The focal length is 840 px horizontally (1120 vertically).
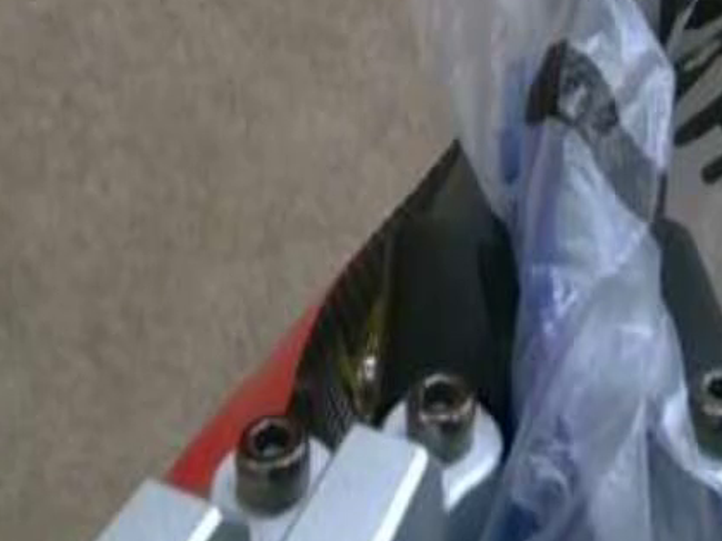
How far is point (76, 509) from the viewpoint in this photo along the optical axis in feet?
1.407

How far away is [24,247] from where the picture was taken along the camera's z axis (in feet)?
1.562

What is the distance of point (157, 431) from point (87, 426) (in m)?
0.034

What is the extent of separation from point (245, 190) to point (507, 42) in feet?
1.360

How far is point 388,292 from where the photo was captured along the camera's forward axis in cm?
11.6

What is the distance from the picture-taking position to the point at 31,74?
1.711ft

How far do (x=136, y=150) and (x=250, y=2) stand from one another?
0.128 metres

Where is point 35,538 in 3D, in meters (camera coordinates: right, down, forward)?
(-0.150, 0.094, 0.419)

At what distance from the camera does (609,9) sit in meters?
0.114

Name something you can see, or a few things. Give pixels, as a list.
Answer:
- clear plastic liner [641, 104]

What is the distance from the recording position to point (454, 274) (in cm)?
11.3

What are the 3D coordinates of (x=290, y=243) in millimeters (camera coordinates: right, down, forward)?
(-40, -13, 524)

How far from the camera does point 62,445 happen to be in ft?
1.441

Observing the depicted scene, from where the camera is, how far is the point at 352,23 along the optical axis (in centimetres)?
61.5
